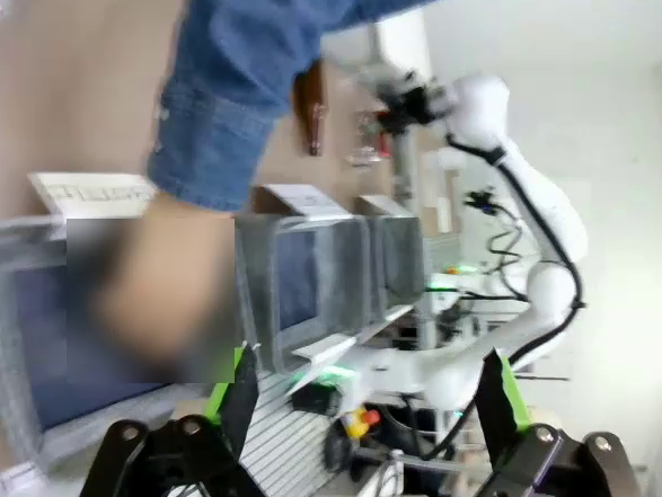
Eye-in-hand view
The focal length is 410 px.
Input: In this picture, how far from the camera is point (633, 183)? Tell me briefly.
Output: The image puts point (633, 183) at a depth of 296 cm.
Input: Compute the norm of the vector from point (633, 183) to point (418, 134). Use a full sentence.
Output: A straight line from point (633, 183) to point (418, 134) would be 245 cm long.
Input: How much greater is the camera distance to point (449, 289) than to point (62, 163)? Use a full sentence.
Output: Along the optical axis, point (449, 289) is offset behind point (62, 163) by 170 cm.
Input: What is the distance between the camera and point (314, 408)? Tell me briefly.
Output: In camera coordinates, point (314, 408) has a depth of 93 cm.
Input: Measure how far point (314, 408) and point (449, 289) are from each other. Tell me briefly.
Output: Going straight from point (314, 408) to point (449, 289) covers 132 cm.
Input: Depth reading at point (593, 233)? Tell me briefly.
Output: The z-distance from the camera to point (593, 233) is 318 cm.
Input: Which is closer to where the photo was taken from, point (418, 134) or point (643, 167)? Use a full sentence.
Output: Out of point (418, 134) and point (643, 167), closest to the camera is point (418, 134).
